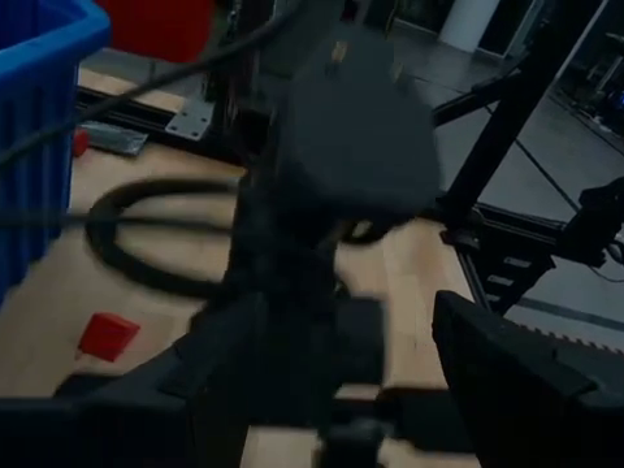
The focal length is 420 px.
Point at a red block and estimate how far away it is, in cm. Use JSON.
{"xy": [109, 332], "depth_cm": 32.7}
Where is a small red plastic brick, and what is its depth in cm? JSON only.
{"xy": [81, 148], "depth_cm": 51.6}
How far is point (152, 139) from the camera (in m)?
0.592
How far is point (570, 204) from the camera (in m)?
2.965
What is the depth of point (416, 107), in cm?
16.2
